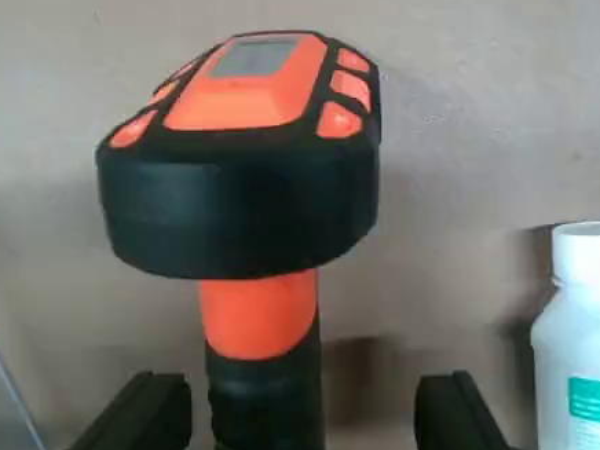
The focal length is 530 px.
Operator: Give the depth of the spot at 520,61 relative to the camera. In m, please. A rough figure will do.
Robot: Depth: 0.19 m.
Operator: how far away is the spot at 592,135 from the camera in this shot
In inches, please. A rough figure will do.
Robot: I'd estimate 7 in.
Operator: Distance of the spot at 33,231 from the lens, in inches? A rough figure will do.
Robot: It's roughly 9 in from the lens.
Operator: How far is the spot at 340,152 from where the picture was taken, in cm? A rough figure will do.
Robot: Estimated at 11 cm.
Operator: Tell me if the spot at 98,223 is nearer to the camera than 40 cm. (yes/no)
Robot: yes
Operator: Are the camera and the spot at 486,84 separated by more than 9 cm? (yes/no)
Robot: yes
